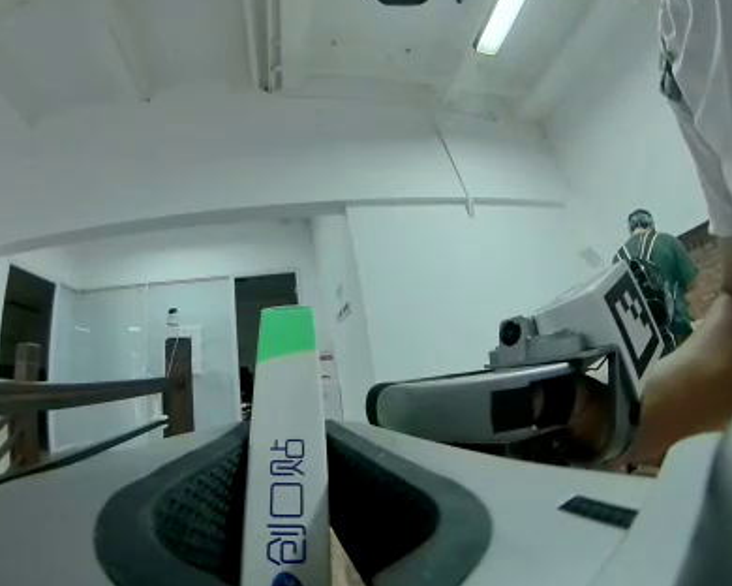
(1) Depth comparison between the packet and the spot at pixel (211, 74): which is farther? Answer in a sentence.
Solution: That would be the spot at pixel (211, 74).
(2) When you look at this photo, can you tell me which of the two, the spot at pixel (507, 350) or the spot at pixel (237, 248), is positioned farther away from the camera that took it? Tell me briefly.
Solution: The spot at pixel (237, 248).
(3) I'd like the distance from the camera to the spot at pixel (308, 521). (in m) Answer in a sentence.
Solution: It's roughly 0.07 metres from the lens.
